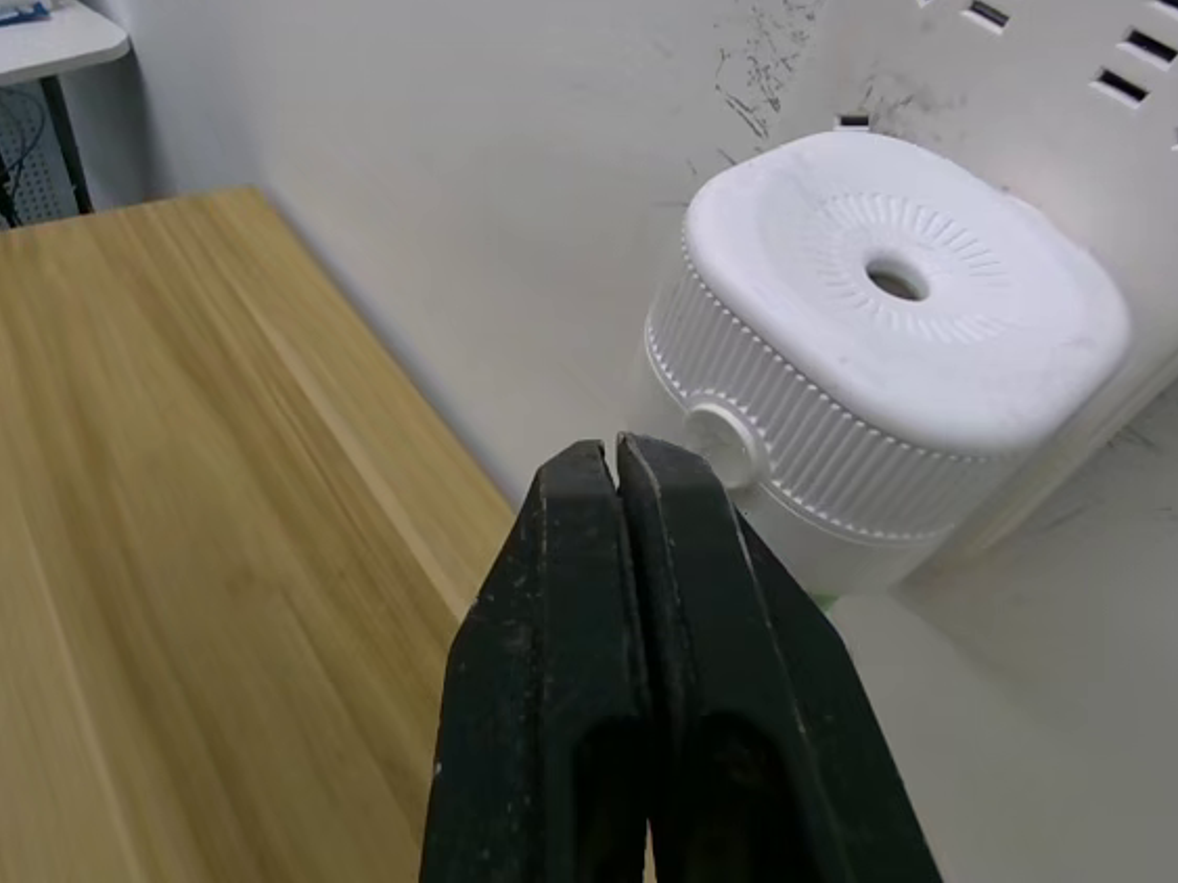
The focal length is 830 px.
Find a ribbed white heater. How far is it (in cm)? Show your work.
Location: (871, 327)
Edges: (700, 192), (1006, 475)
Apparent size = √((1006 − 700)² + (475 − 192)²) = 417 px
Actual size ≈ 5.6 cm
Depth = focal length × actual size ÷ apparent size = 830 × 5.6 ÷ 417 = 11.1 cm
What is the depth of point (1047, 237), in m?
0.130
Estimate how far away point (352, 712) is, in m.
0.311
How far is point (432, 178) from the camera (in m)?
0.406
